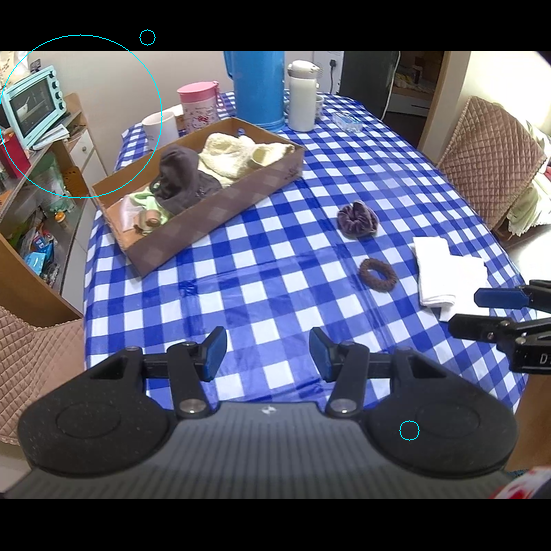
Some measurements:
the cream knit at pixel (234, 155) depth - 44.2 cm.
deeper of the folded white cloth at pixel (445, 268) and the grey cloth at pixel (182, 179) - The grey cloth.
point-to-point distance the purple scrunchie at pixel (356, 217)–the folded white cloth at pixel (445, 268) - 15.5 cm.
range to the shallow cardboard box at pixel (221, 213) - 37.1 cm.
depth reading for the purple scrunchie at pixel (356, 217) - 36.6 cm.
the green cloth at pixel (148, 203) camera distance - 39.6 cm.
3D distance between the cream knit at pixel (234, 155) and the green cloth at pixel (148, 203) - 18.0 cm.
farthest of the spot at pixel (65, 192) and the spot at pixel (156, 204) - The spot at pixel (65, 192).
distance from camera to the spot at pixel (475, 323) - 13.2 cm.
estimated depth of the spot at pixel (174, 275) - 33.9 cm.
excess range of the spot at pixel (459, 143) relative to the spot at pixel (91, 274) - 43.1 cm.
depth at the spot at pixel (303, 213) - 40.5 cm.
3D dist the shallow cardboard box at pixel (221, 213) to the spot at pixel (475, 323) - 34.3 cm.
